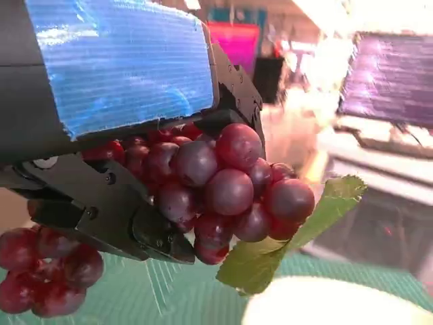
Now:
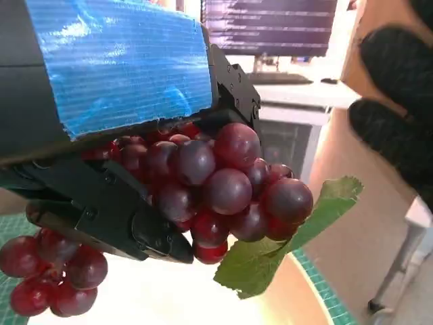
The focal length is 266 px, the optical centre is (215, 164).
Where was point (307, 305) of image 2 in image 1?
out of view
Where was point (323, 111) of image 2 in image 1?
out of view
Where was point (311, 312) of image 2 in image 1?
out of view
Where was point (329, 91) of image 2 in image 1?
out of view
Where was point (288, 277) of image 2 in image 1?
out of view
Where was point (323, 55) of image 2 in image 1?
out of view
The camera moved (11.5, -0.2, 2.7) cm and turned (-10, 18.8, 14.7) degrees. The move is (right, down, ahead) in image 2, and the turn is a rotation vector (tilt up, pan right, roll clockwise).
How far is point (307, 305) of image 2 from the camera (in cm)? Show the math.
In image 1: out of view, so can't triangulate
Estimated depth ~ 24.0 cm
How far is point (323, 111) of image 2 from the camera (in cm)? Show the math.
In image 1: out of view, so can't triangulate
Estimated depth ~ 119.0 cm
